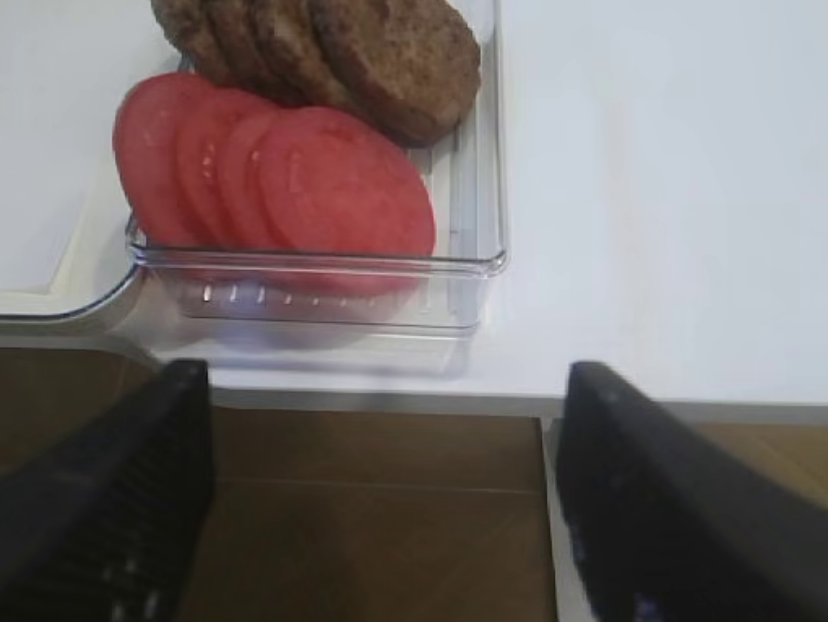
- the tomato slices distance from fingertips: 178 mm
